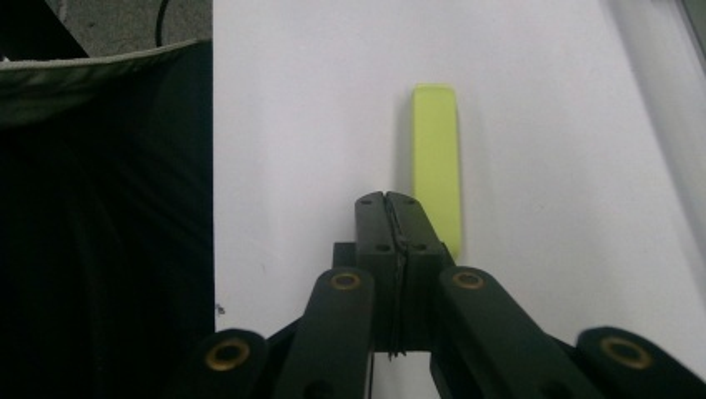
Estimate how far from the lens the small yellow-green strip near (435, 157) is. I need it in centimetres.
11.0 centimetres.
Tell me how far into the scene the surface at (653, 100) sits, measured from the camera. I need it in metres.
0.119 metres.
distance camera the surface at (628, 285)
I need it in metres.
0.105 metres.
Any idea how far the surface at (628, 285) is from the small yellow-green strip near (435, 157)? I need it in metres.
0.067 metres.
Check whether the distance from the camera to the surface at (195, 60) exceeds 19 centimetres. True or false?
True.
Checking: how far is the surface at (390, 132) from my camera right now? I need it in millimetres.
121 millimetres.
